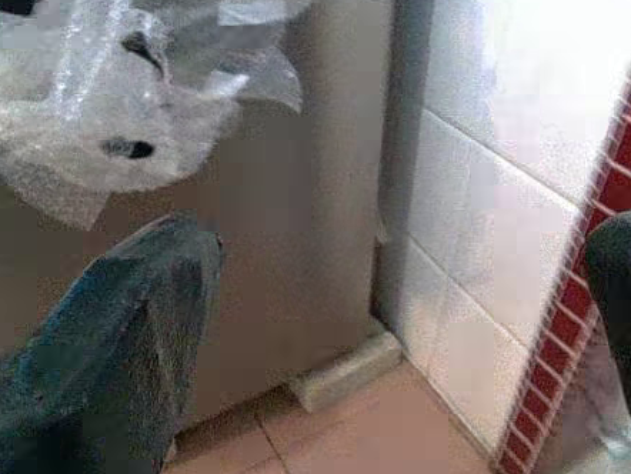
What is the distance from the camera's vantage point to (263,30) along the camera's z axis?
19.78 inches

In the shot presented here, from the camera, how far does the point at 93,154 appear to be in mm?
448

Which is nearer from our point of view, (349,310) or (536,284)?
(536,284)

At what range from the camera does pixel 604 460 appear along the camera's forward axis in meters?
0.89

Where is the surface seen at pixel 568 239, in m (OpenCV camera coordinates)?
(0.279, 0.003, 0.620)

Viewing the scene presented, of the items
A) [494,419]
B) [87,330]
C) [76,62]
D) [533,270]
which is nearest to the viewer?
[87,330]

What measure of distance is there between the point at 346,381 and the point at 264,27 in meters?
0.63

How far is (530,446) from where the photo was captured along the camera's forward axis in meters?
0.79

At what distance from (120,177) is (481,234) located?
467 millimetres

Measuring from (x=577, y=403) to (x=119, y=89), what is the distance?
25.98 inches

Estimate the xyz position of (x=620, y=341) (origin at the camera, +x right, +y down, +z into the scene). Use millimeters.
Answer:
(47, 16, 88)

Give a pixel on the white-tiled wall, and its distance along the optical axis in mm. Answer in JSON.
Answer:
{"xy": [527, 152], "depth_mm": 636}

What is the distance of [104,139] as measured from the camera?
0.44m

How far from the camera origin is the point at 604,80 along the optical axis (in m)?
0.52

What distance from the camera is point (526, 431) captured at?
78.7 centimetres

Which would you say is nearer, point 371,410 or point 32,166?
point 32,166

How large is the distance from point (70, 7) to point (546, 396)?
2.207 ft

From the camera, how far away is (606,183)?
548mm
